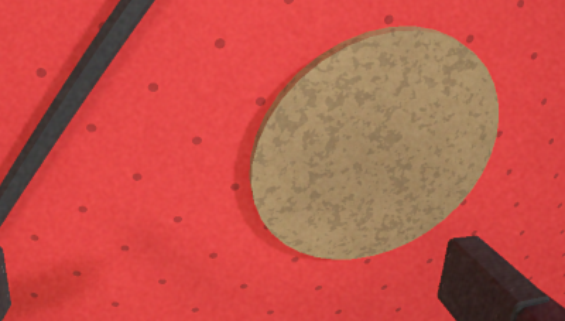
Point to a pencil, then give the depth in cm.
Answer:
[88, 74], 13.7 cm

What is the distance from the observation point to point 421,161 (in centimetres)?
19.3

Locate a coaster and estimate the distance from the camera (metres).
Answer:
(373,143), 0.182 metres

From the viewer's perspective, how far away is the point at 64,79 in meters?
0.144

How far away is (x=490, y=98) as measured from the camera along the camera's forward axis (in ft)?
0.605

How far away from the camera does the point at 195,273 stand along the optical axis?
205mm

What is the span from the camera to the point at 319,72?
160mm

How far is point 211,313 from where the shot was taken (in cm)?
22.2
